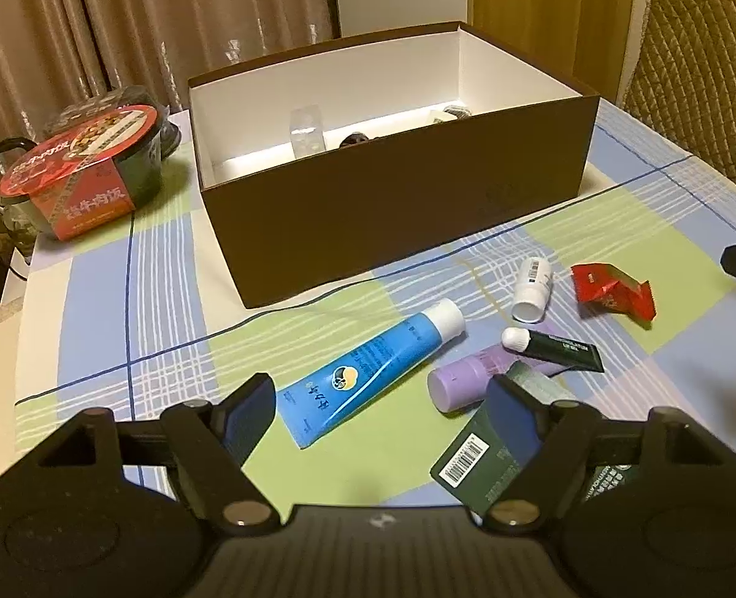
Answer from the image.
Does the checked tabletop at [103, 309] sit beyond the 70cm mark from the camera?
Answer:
no
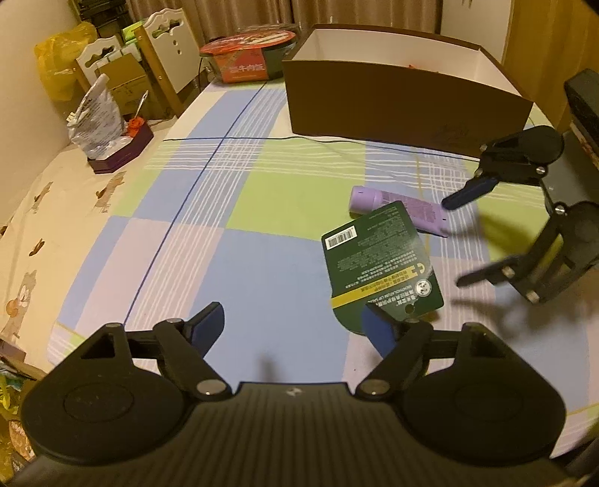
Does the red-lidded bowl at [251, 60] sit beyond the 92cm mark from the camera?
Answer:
no
